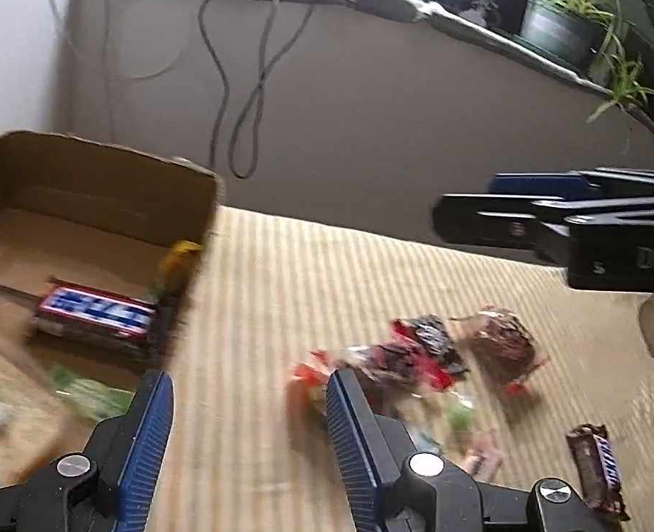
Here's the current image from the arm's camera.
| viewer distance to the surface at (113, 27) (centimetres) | 48.8 |
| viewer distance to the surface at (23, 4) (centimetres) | 31.9 |
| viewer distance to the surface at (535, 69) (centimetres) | 61.7 |
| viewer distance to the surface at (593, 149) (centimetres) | 72.7 |
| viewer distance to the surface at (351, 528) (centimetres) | 18.4 |
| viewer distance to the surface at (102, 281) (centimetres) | 23.9 |
